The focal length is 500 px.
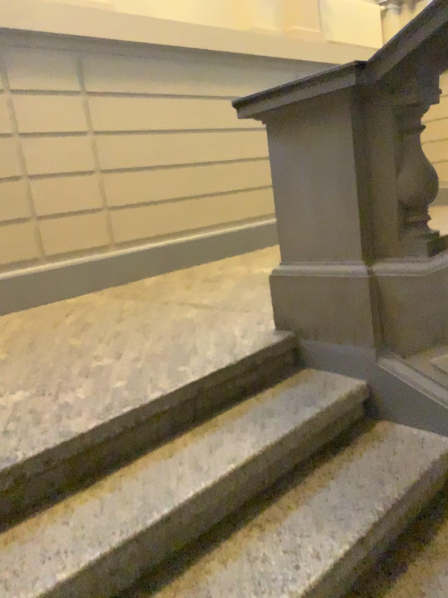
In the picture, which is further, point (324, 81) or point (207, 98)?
point (207, 98)

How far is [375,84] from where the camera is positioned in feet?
5.54

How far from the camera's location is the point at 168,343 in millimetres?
2270

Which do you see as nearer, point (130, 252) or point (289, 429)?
point (289, 429)

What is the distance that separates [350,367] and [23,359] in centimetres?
147

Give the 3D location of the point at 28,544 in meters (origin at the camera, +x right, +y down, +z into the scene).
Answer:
(-0.48, 0.61, 1.22)

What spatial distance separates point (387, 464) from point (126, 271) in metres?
3.03

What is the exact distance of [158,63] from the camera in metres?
4.45

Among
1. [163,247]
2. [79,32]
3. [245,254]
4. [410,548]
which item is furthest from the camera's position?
[245,254]

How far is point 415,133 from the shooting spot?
172cm

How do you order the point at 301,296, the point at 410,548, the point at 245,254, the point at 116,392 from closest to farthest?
the point at 410,548 < the point at 116,392 < the point at 301,296 < the point at 245,254

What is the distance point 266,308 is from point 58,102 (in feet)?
7.97

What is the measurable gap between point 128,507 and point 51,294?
8.98 feet

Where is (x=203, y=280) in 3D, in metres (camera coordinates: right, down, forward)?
(-0.15, -0.09, 3.76)

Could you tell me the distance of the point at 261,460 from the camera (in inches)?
61.4

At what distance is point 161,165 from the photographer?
14.9 feet

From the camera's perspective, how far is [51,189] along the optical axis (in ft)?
12.6

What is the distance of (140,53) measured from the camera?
4293 mm

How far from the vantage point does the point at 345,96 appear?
68.7 inches

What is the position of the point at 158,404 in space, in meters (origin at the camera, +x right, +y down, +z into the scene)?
(-0.22, 0.37, 1.68)

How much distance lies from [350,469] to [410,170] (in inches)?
40.6

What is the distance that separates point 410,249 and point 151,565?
132 cm
